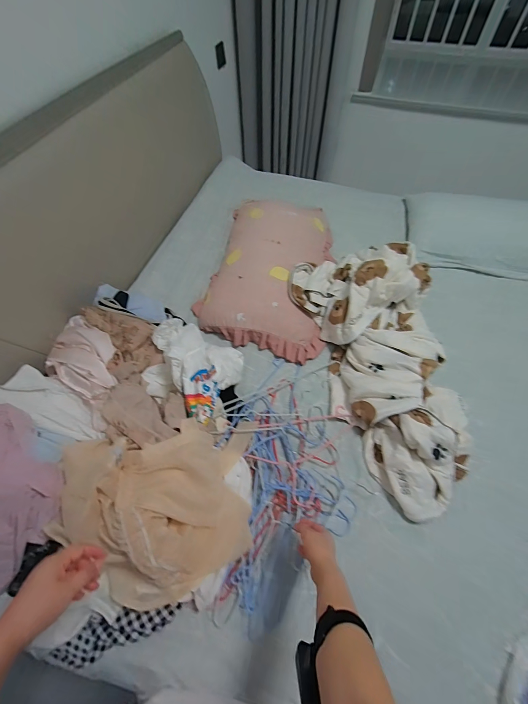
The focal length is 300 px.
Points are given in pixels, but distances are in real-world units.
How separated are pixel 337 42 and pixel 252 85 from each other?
529 mm

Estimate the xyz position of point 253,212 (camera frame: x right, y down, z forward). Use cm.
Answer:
(-4.0, -55.3, 120.2)

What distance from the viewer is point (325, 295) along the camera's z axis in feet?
3.340

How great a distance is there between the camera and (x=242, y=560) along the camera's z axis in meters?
0.682

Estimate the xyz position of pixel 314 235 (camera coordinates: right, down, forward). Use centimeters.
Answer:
(19.5, -45.4, 117.5)

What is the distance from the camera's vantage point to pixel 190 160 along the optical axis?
150.9 centimetres

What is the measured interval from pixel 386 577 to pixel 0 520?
83.5cm

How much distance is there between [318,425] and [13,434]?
0.727m

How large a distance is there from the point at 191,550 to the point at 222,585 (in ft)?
0.434

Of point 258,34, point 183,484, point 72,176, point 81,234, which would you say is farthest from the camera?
point 258,34

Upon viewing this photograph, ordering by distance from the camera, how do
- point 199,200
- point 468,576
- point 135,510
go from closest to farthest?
point 135,510 → point 468,576 → point 199,200

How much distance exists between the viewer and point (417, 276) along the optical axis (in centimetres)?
91.2

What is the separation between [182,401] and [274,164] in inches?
79.36

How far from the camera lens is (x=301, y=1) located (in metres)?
1.472

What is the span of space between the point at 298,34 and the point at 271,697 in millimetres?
2517

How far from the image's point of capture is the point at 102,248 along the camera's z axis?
1289 millimetres

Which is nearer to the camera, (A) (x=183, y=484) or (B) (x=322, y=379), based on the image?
(A) (x=183, y=484)

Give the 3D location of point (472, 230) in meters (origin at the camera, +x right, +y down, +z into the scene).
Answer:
(0.848, -0.492, 1.227)

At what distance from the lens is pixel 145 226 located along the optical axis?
1.461m

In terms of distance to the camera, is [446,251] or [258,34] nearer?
[446,251]

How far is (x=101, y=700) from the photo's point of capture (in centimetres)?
91.9

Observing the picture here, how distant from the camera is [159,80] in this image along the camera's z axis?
120.0 centimetres

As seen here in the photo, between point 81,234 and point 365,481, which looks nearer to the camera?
point 365,481
